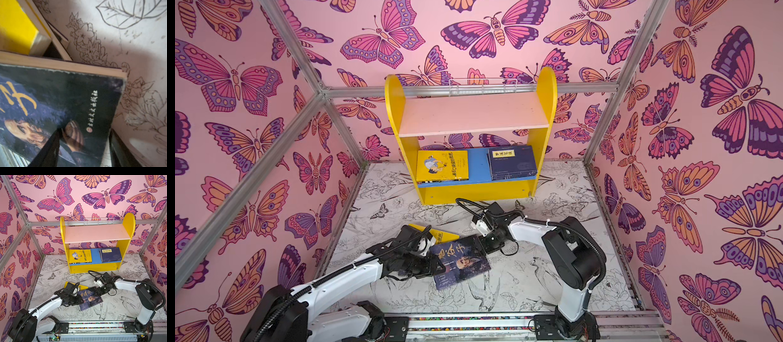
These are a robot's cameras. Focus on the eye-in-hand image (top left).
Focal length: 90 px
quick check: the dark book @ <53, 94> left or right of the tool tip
left
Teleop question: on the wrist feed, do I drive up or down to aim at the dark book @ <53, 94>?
up
